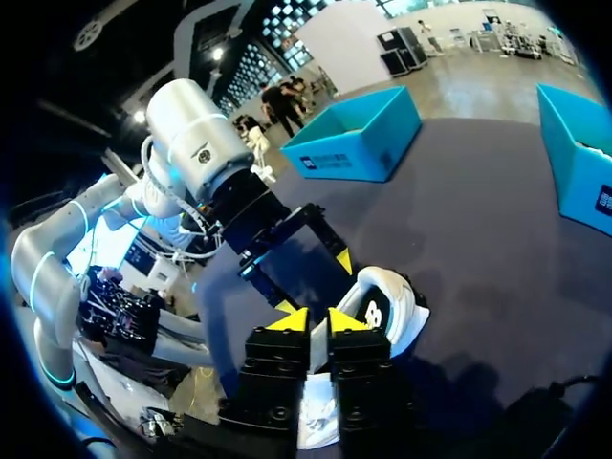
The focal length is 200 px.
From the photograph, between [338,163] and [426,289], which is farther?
[338,163]

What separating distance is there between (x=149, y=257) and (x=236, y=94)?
5959 millimetres

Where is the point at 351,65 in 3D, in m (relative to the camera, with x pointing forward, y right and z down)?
(3.951, 0.855, -4.581)

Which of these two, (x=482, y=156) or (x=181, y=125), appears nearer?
(x=181, y=125)

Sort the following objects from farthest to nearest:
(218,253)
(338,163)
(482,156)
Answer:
(218,253), (338,163), (482,156)

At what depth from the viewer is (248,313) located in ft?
1.485

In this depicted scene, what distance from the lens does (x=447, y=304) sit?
22.7 cm

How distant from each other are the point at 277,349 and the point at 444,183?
41.8 cm

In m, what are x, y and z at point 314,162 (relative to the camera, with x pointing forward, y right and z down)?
(0.579, -0.017, -0.220)

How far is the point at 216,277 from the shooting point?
0.674 m

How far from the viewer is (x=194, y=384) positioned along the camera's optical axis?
4.618 feet

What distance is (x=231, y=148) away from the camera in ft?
0.649

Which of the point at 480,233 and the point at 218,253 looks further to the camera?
the point at 218,253

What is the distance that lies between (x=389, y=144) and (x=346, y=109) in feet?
1.144

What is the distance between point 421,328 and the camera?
0.726 ft

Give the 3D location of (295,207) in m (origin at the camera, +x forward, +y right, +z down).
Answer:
(0.634, -0.079, -0.090)

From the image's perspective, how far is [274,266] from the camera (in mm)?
504

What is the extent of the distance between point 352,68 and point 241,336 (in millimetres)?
6076

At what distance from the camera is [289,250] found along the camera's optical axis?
1.672ft

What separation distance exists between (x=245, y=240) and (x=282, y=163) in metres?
3.692

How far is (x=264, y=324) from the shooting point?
1.309 ft

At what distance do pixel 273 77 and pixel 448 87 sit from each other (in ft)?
18.621

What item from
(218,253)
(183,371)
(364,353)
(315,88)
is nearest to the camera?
(364,353)
